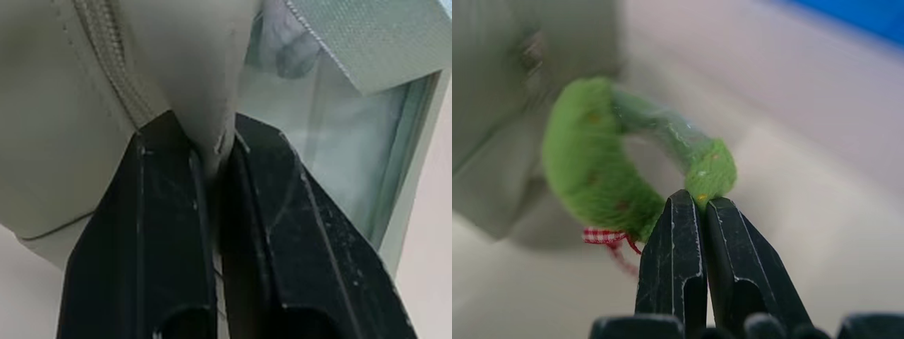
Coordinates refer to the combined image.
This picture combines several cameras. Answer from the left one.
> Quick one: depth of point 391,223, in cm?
20.3 cm.
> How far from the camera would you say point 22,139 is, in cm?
11.3 cm.
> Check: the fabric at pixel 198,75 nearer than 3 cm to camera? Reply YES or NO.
NO.
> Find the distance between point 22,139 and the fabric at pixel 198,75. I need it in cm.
5.1 cm.
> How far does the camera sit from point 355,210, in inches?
8.0 in.
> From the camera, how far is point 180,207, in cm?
7.0 cm.
